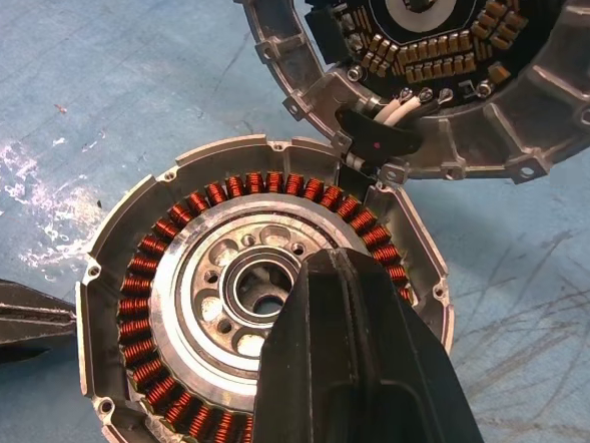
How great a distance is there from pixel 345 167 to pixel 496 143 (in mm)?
46

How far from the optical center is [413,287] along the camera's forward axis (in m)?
0.115

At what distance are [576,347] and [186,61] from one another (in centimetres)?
19.8

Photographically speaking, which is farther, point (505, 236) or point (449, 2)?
point (505, 236)

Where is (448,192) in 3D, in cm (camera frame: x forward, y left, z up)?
(15.6, -6.0, 1.1)

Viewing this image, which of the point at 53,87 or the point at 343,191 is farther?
the point at 53,87

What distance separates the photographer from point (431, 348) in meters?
0.065

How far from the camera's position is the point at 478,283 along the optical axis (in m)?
0.138

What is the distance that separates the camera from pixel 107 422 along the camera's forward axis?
90mm

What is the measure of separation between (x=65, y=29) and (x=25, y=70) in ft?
0.113

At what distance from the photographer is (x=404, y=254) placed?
11.7cm

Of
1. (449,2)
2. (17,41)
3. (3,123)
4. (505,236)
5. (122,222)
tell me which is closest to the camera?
(449,2)

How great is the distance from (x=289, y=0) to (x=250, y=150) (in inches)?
1.81

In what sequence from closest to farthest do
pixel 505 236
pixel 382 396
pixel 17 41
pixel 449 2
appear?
pixel 382 396 < pixel 449 2 < pixel 505 236 < pixel 17 41

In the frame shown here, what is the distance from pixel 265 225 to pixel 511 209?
97mm

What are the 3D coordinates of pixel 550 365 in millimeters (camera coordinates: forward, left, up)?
(124, -80, -45)

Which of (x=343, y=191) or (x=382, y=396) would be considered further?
(x=343, y=191)

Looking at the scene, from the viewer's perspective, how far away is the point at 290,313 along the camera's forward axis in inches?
2.87

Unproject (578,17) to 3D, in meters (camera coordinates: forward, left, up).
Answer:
(0.067, -0.048, 0.035)

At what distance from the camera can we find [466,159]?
0.322 feet

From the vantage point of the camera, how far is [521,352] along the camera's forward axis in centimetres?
12.6

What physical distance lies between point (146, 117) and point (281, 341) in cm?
14.3

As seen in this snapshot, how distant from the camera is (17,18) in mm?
211
